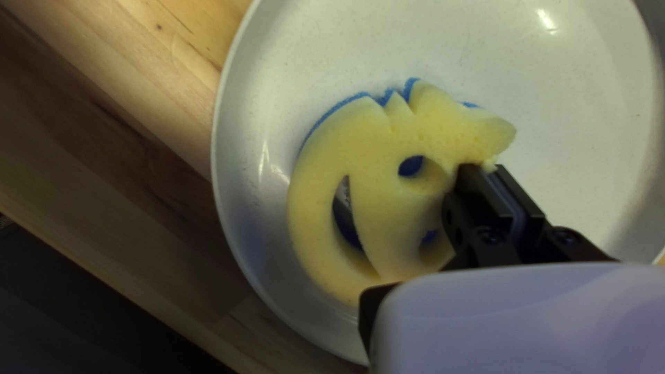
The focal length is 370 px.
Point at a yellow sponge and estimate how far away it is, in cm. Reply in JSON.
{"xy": [377, 149], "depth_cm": 15.1}
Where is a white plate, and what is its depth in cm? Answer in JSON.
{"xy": [582, 131], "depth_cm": 19.9}
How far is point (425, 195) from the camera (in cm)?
15.6
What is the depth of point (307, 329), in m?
0.20
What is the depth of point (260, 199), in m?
0.19
